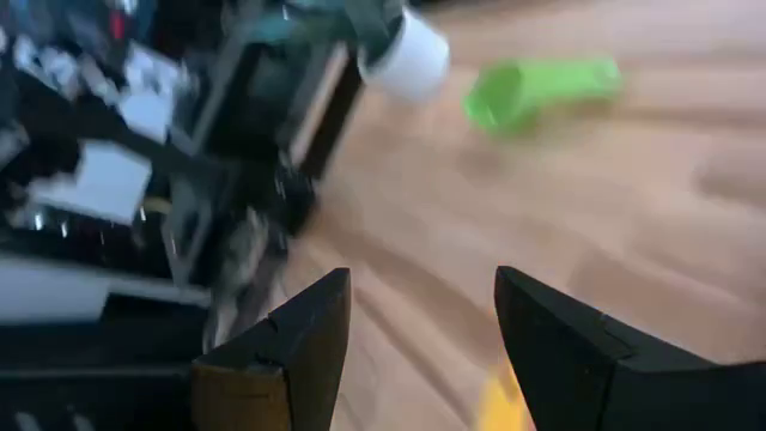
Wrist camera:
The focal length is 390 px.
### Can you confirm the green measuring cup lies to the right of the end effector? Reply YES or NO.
YES

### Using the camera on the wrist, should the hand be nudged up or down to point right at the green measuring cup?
up

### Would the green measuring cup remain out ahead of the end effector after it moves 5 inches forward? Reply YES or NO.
YES

